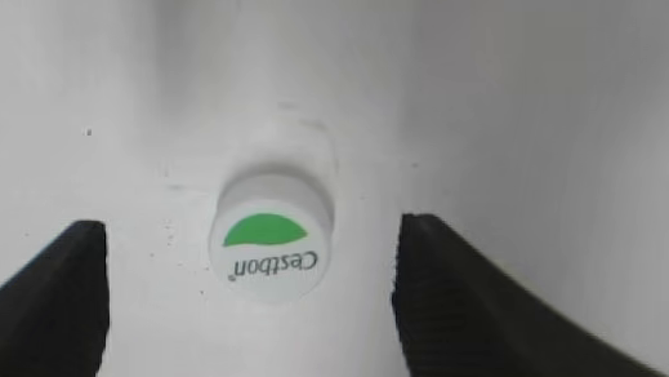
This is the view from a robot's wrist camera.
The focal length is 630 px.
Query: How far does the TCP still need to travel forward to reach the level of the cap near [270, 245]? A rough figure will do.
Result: That'd be 3 centimeters.
